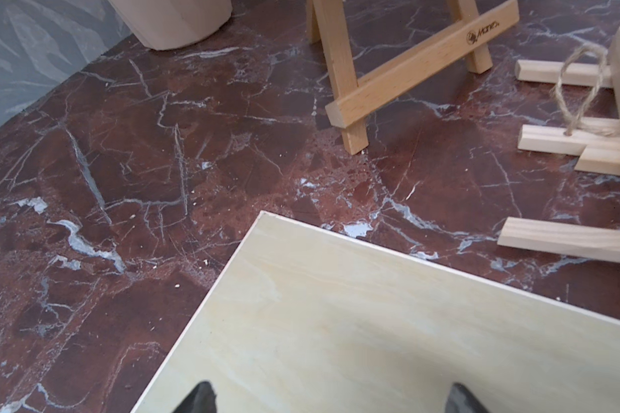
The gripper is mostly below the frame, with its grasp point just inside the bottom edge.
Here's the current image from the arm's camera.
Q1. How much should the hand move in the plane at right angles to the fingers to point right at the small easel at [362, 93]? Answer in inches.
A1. right by 1.0 and up by 1.7

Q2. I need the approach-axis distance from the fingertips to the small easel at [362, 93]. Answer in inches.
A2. 8.0

